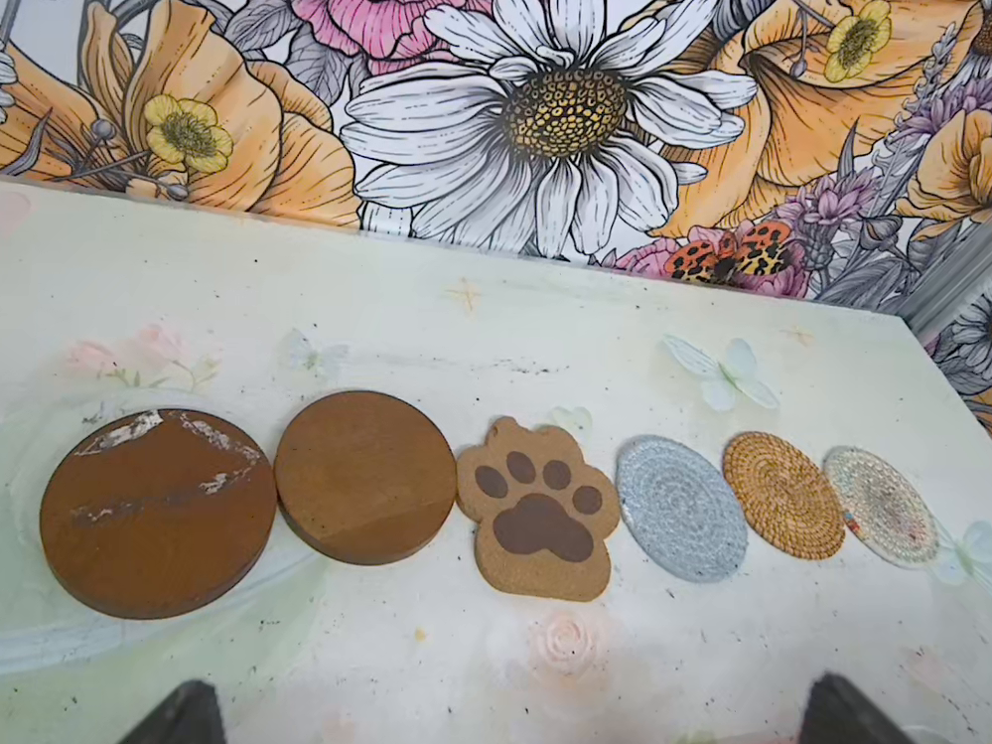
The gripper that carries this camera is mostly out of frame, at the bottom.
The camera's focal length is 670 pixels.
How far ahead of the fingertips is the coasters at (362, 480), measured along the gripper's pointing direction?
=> 26.3 cm
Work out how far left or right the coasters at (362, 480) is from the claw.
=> 8.7 cm to the left
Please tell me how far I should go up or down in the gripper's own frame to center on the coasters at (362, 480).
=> 16.1 cm down
